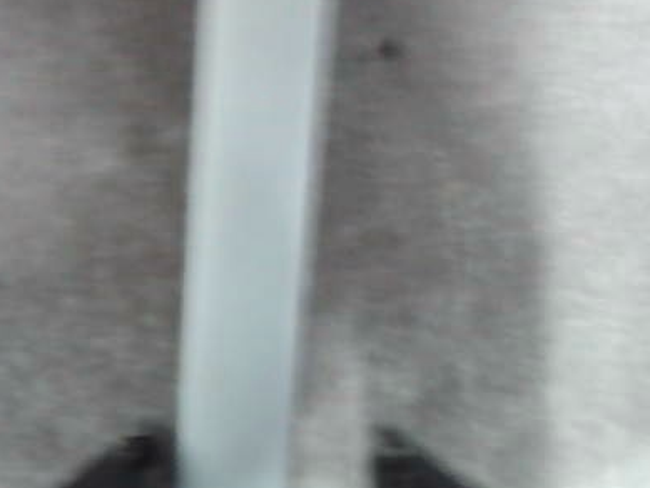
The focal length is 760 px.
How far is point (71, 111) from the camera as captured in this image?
132 mm

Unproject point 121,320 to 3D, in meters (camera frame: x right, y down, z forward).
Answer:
(-0.036, 0.013, 0.131)

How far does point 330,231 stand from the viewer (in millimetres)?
141

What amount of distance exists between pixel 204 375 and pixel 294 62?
0.051m

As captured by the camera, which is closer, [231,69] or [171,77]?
[231,69]

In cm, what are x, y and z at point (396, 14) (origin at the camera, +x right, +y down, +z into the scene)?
(1.3, -4.2, 14.6)

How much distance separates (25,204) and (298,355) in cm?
5.5

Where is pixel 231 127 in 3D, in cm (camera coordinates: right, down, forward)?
(-1.4, -1.8, 11.6)

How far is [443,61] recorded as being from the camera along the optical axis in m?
0.148

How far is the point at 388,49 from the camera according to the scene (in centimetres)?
14.5

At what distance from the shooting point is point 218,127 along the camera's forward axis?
11.6cm

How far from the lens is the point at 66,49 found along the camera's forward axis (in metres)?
0.133

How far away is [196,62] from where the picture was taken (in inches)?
5.38

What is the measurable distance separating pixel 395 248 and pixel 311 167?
2.9cm

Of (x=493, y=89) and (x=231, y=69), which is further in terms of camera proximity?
(x=493, y=89)

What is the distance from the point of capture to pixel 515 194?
14.9cm

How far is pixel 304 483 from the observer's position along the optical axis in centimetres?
13.7

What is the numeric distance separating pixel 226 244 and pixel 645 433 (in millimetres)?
93

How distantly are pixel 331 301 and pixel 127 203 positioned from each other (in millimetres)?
41

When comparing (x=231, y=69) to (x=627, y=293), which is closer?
(x=231, y=69)

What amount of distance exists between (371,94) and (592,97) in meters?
0.044
